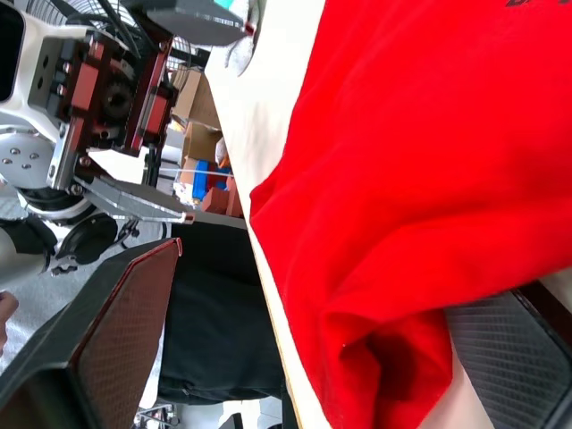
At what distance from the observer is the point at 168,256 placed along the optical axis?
9.4cm

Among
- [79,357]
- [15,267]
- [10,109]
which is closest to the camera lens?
[79,357]

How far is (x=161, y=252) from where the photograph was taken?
0.292ft

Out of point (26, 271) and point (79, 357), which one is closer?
point (79, 357)

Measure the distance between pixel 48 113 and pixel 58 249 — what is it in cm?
19.1

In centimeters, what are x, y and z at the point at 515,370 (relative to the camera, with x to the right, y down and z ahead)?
(4.4, 3.0, 6.5)

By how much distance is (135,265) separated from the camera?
74 mm

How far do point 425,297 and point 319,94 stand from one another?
0.130 metres

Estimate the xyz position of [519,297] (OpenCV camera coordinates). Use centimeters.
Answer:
(4.5, 1.7, 6.6)

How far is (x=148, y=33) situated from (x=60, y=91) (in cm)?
5.4

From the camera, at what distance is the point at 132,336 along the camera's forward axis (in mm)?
70

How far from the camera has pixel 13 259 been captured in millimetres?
291

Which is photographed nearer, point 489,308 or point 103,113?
point 489,308

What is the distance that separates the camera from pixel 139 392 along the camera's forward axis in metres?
0.075

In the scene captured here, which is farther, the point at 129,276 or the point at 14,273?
the point at 14,273

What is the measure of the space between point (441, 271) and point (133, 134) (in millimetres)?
184

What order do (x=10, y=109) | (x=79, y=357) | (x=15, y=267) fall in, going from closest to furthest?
1. (x=79, y=357)
2. (x=10, y=109)
3. (x=15, y=267)

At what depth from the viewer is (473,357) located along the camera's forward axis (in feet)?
0.251

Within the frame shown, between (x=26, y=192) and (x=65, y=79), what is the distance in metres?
0.157

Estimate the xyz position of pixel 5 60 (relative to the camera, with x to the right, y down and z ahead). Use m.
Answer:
(-0.129, -0.069, 0.158)

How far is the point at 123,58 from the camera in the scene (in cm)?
18.2

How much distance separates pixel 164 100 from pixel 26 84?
0.217ft

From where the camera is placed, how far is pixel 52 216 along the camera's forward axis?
0.293 metres
